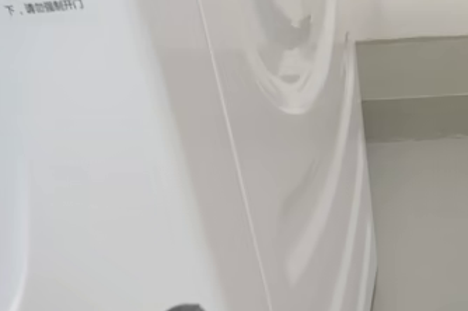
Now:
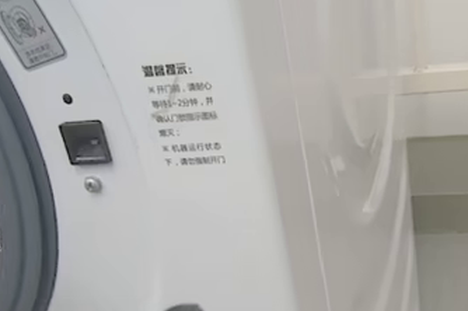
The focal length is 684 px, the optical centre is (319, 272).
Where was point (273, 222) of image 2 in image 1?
[155, 89]
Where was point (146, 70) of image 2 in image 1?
out of view
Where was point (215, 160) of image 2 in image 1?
[69, 4]
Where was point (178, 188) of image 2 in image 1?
[29, 47]
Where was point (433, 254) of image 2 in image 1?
[388, 163]
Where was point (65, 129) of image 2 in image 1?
out of view
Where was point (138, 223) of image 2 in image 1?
out of view
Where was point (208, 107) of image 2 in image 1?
out of view
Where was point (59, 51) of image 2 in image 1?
out of view
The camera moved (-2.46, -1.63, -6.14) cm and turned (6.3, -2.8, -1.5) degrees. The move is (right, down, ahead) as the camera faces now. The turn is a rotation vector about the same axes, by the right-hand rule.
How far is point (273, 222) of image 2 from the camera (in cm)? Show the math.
Same point in image 1: (155, 89)
Lens distortion: small
Corrected for the turn = (155, 89) rotated by (-6.3, 2.8, 1.5) degrees = (197, 165)
Disparity in x = 197 - 273 = -76 px
Pixels from centre = 197 - 319 = -122 px
Depth = (focal length * move right - pixels from centre * move ahead) / disparity = (684 * (-2.46) - (-122) * (-6.14)) / (-76) = (-1682.64 - 749.08) / (-76) = -2431.72 / (-76) = 32.0 cm
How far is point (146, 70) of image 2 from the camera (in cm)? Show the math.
Same point in image 1: out of view, so can't triangulate
Estimated depth: about 29.1 cm
